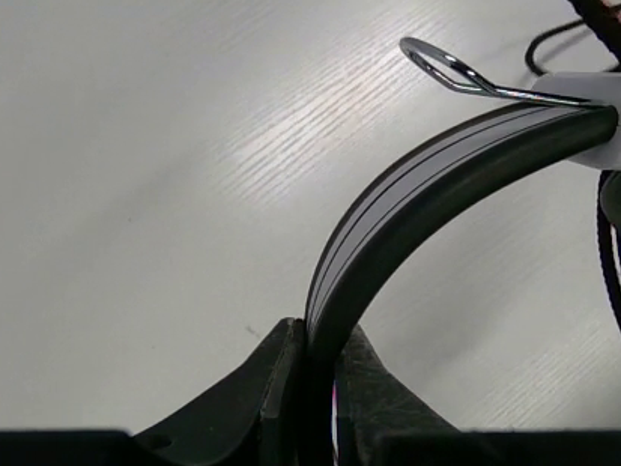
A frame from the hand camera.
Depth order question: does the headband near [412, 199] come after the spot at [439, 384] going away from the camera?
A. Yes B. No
B. No
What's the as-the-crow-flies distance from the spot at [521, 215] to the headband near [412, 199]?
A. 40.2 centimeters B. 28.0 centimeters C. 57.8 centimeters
B. 28.0 centimeters
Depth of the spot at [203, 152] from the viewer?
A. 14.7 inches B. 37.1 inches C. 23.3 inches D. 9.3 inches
A. 14.7 inches
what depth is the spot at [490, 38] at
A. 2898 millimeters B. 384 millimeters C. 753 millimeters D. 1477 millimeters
B. 384 millimeters
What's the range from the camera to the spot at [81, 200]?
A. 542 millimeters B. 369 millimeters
B. 369 millimeters
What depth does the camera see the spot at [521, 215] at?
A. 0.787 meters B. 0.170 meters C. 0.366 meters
C. 0.366 meters
